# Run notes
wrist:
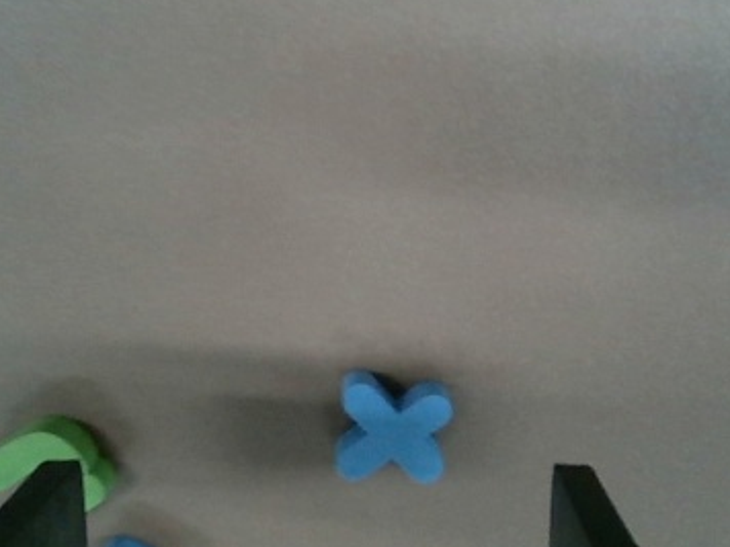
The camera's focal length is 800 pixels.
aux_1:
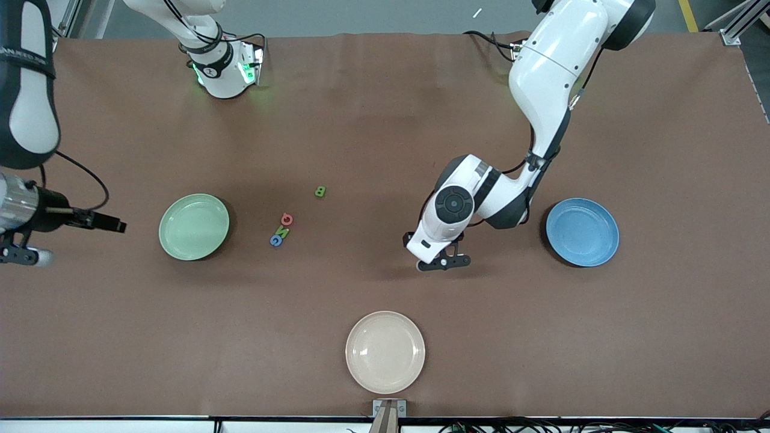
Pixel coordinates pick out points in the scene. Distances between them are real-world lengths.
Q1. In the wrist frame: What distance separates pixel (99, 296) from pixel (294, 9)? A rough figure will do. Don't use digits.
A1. seventy-six millimetres

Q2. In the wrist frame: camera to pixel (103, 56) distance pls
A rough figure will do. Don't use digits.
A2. one hundred sixty-one millimetres

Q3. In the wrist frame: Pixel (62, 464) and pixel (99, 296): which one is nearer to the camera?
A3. pixel (62, 464)

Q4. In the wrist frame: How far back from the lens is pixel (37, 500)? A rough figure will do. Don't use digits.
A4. one hundred thirty-six millimetres

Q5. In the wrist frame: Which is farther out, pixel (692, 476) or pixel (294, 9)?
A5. pixel (692, 476)

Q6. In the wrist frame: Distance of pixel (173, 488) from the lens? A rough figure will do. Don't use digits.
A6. one hundred ninety-two millimetres

